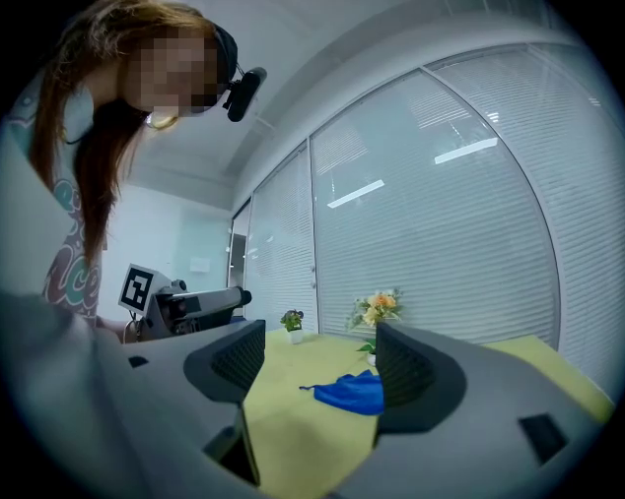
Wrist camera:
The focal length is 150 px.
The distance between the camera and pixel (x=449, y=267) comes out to 16.6 inches.
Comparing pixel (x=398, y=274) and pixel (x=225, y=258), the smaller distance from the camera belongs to pixel (x=398, y=274).
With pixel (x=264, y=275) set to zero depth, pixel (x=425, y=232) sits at -30.7 inches.
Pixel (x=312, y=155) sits 43.0 inches from the camera.
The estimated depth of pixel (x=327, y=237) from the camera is 33.2 inches.
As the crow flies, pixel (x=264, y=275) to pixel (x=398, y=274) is 42.1 inches.
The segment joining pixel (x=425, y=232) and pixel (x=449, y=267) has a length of 6.3 inches.
